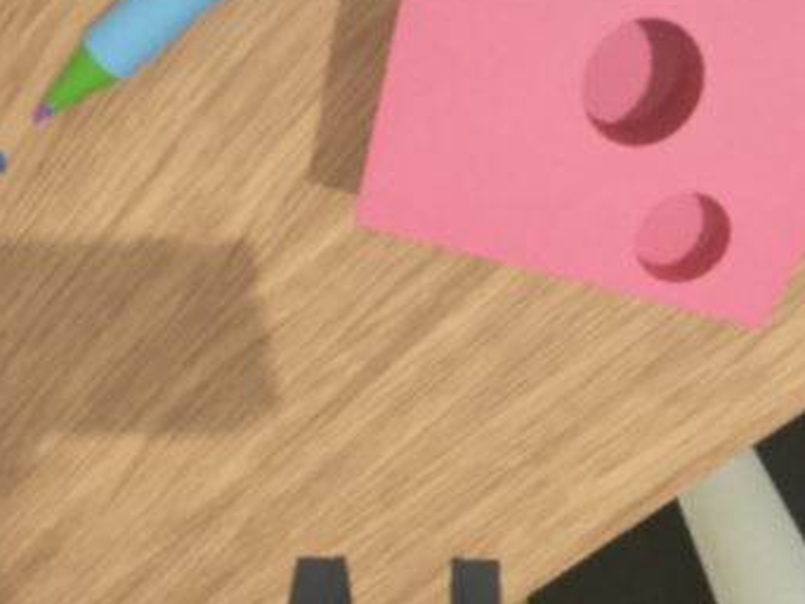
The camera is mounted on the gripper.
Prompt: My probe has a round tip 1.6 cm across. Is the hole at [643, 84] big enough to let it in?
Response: Yes

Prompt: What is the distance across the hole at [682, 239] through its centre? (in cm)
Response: Roughly 2.9 cm

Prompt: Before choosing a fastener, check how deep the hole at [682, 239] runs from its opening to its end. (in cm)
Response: Roughly 1.5 cm

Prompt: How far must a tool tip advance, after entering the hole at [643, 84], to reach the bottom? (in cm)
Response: Roughly 2.7 cm

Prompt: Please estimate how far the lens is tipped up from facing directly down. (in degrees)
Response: Roughly 27°

